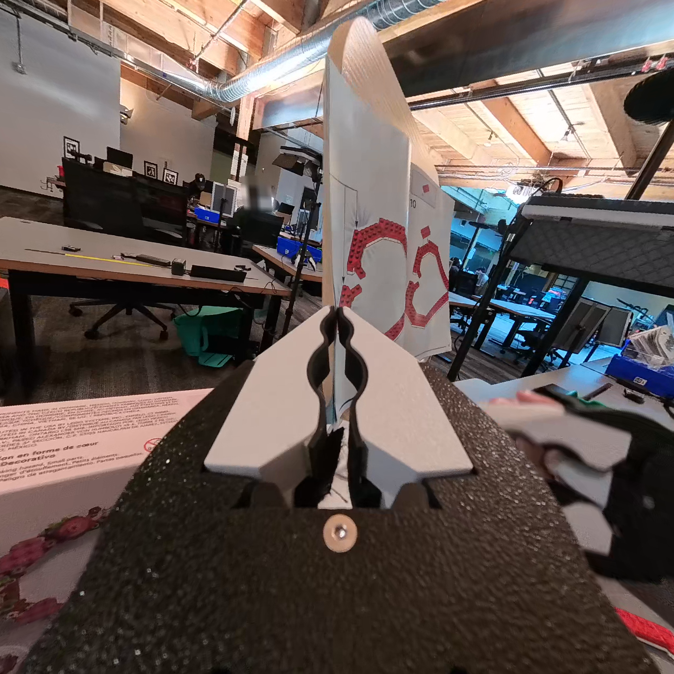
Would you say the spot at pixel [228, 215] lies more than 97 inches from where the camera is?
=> Yes.
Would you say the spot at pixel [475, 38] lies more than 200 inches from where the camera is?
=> No.
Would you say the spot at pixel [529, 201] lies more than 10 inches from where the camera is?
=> Yes.
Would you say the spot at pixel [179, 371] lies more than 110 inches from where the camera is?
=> No.
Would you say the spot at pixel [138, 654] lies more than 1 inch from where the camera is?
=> Yes.
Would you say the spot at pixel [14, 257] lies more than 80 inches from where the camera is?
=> No.
